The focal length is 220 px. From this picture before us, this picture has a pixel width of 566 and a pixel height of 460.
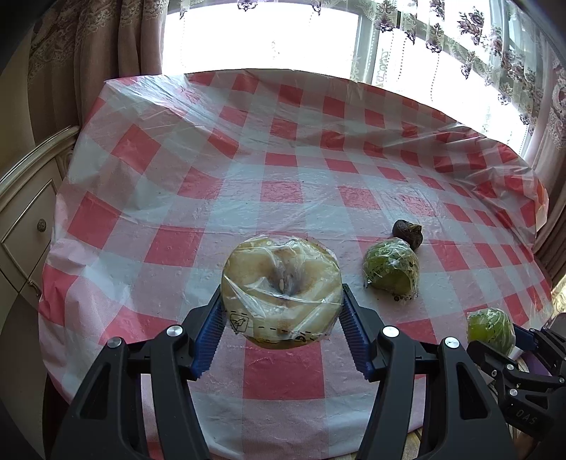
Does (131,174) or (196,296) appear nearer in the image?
(196,296)

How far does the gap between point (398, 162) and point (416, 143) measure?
11.7cm

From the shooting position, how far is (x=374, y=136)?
48.0 cm

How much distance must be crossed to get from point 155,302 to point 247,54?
0.643m

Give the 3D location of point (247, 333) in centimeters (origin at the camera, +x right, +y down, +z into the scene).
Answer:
(-1.6, 4.3, 8.8)

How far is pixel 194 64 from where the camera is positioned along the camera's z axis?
46.7cm

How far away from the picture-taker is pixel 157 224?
22.7cm

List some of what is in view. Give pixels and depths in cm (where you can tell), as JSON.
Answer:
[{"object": "drawer knob", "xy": [41, 225]}, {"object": "red-and-white checked tablecloth", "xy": [283, 191], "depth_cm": 30.2}, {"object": "bright window", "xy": [442, 57]}]

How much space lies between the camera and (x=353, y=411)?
0.364 feet

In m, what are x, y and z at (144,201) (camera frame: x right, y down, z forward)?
(-0.178, -0.043, 0.234)

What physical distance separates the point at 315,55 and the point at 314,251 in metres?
0.675

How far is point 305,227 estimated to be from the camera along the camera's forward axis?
24.9 centimetres

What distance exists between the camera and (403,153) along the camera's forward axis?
1.612ft

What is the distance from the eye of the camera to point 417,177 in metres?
0.413

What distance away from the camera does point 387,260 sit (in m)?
0.178

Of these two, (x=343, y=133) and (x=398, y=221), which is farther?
(x=343, y=133)

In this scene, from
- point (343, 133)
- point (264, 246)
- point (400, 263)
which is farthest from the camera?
point (343, 133)

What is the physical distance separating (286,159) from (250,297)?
1.112ft
